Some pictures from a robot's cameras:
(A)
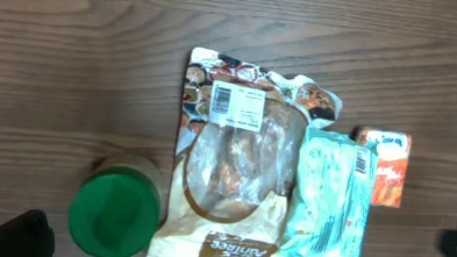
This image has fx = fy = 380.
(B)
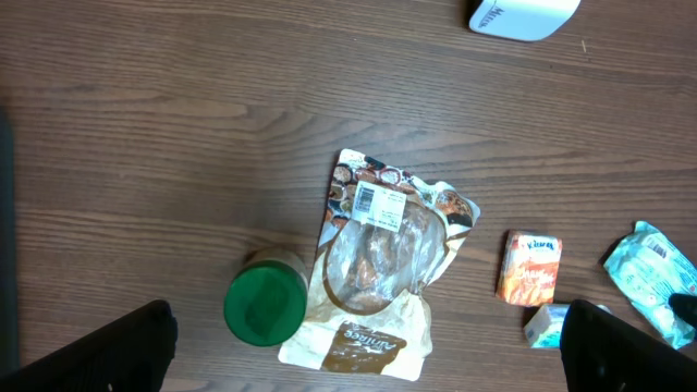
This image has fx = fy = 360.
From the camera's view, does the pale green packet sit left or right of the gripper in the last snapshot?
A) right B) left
A
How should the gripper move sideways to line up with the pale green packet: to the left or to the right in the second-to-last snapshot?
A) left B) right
B
